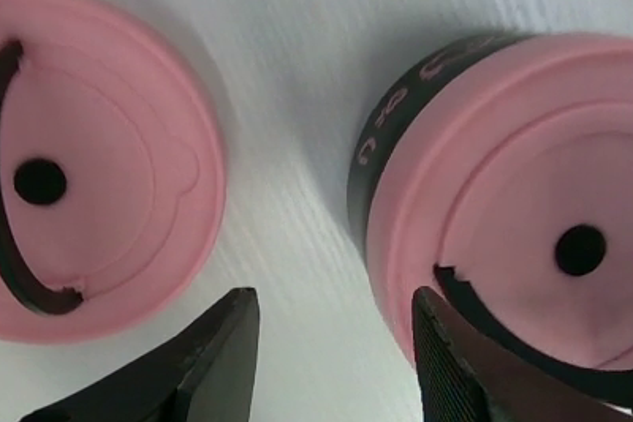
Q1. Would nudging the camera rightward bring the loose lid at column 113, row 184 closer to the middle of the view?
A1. No.

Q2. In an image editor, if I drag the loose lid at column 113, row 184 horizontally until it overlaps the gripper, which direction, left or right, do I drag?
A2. Right.

